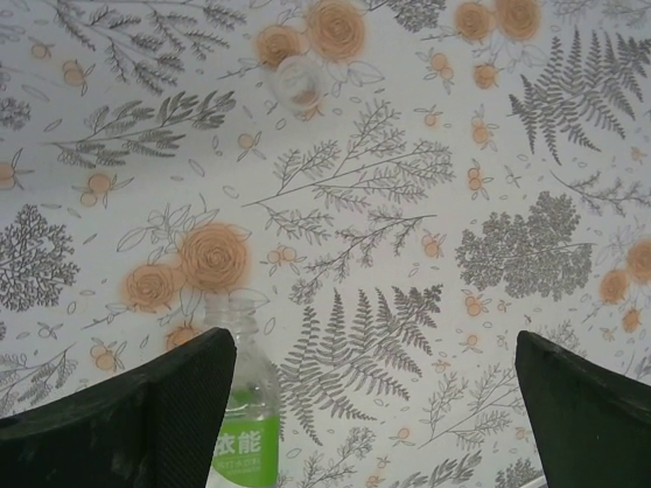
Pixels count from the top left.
find the forward offset of the loose cap at pixel (298, 82) from the fingertips along the tool axis
A: 0.346 m
B: 0.567 m
C: 0.211 m
D: 0.129 m
Answer: C
Where does the loose cap at pixel (298, 82) sit laterally compared with the fingertips?
A: right: 0.051 m
B: left: 0.051 m
Answer: B
